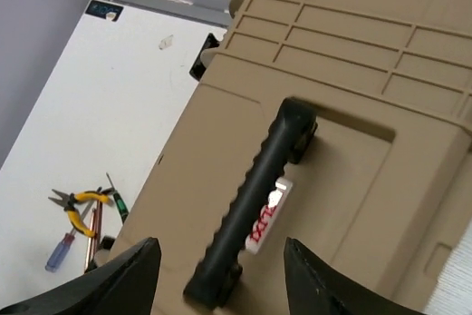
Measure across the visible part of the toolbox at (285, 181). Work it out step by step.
Actual size ≈ 22.1 cm
Opposite edges: (174, 130), (447, 257)
Size in the image = √((447 − 174)² + (257 − 130)²) = 301 px
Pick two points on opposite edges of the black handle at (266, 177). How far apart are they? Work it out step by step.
Actual size ≈ 13.1 cm
Opposite edges: (201, 303), (305, 104)
Size in the image = √((305 − 201)² + (303 − 104)²) = 225 px
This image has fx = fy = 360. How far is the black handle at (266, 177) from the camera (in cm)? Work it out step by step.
Distance from the camera = focal length × actual size / size in the image = 360 × 13.1 / 225 = 21.0 cm
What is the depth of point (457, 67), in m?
0.214
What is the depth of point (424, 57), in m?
0.223
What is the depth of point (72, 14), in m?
0.781
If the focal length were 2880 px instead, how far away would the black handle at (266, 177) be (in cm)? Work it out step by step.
Distance from the camera = focal length × actual size / size in the image = 2880 × 13.1 / 225 = 167.7 cm
